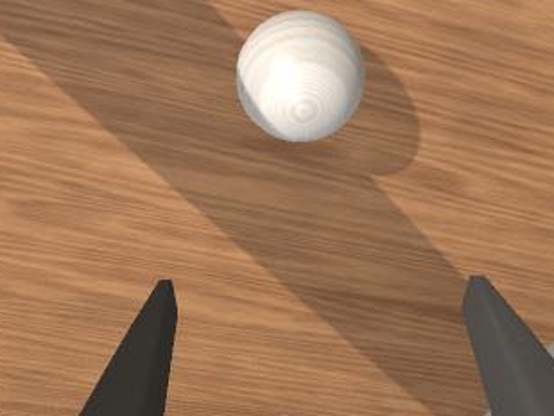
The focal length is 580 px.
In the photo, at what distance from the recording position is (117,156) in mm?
317

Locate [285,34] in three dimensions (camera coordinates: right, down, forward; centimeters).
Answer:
(0.4, -6.9, 23.0)

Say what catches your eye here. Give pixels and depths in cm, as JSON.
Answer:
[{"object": "ball", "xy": [300, 76], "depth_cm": 22.7}]

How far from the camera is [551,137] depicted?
12.38 inches

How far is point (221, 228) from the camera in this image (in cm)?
35.4

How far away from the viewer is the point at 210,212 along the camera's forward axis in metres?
0.35

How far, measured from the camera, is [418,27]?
0.889ft

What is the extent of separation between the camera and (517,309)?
41.2cm

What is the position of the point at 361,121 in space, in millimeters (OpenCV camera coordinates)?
(44, -46, 305)

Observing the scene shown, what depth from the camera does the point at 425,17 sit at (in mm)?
267

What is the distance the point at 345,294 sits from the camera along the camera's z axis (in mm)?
398
